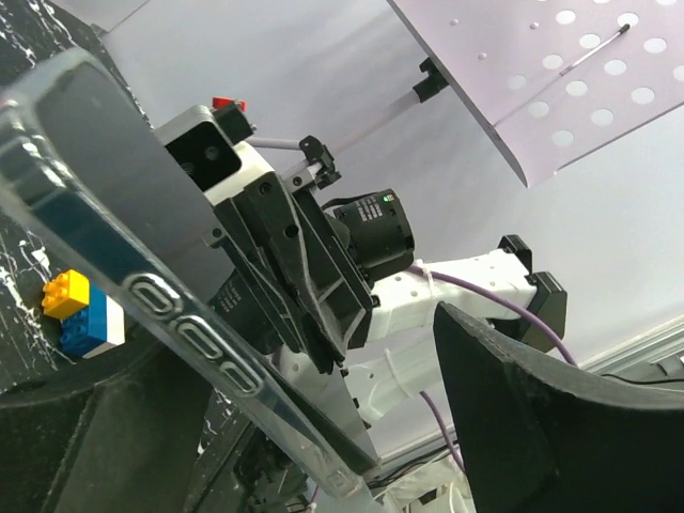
the spot at (374, 273) depth estimate:
35 cm
est. distance the spot at (212, 448) to the spot at (57, 345):
21 cm
depth to the spot at (57, 345):
36 cm
the spot at (233, 104) depth from viewpoint:
25 cm
the spot at (350, 115) camera range:
78 cm
depth of the spot at (212, 448):
47 cm
